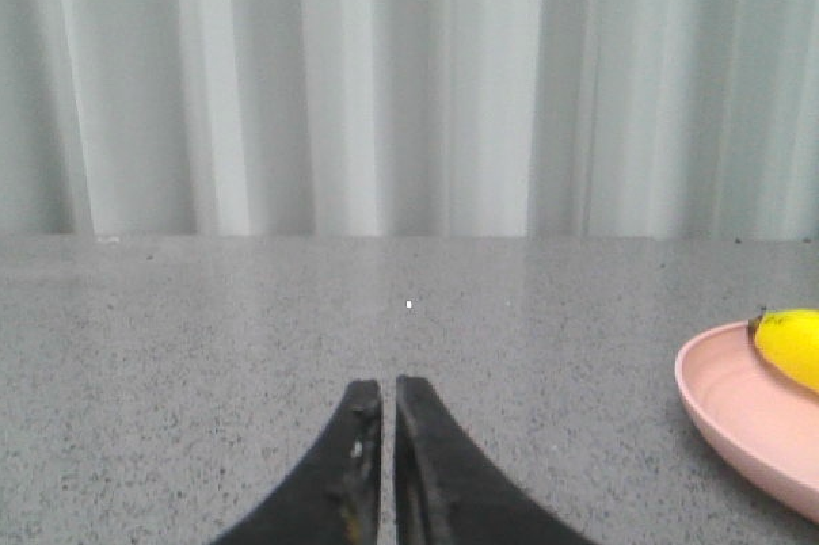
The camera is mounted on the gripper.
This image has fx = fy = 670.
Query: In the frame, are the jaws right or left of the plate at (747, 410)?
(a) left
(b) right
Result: (a)
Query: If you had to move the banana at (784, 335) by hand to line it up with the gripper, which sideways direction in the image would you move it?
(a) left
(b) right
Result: (a)
